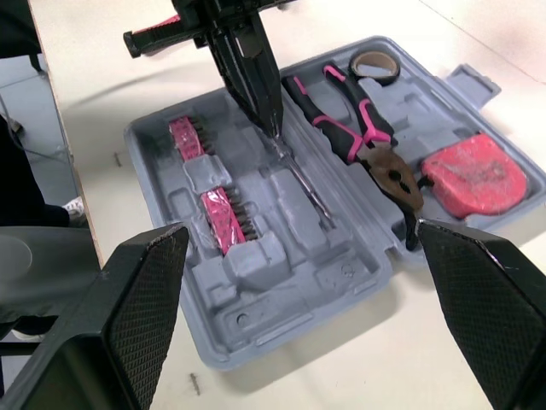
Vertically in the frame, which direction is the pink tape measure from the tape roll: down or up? down
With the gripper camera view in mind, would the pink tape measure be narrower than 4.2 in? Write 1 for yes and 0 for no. 1
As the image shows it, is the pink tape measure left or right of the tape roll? right
